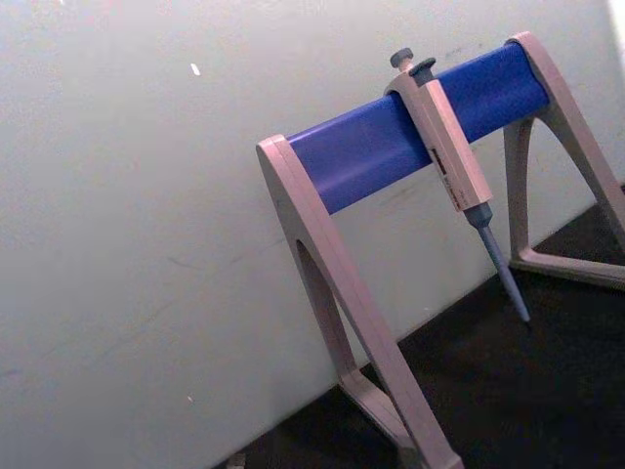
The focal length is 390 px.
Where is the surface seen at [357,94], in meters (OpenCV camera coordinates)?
(0.049, -0.150, 0.428)

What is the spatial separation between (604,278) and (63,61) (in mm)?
549

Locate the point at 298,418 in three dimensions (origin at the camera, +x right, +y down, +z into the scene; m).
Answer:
(-0.018, 0.214, 0.432)

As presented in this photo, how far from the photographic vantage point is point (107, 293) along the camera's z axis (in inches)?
14.59

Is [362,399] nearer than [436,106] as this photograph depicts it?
No

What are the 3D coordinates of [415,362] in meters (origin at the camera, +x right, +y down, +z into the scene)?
(0.112, 0.148, 0.425)

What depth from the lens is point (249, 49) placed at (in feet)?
1.238

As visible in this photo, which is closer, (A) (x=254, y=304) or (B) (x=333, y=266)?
(B) (x=333, y=266)

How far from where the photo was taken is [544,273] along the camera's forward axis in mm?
448

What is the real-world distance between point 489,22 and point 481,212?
336mm

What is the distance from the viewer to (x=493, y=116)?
31.7 centimetres

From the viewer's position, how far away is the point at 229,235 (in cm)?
40.1

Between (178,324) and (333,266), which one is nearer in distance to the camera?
(333,266)

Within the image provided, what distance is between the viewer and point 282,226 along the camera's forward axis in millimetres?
331

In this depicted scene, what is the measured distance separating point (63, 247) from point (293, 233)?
218 mm

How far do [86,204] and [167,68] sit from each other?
0.480 feet

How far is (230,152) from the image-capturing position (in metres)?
0.389

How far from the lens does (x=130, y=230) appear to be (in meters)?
0.368

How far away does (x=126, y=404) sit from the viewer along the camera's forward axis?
39.2cm

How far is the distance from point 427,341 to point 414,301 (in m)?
0.054

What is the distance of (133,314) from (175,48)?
0.259 meters
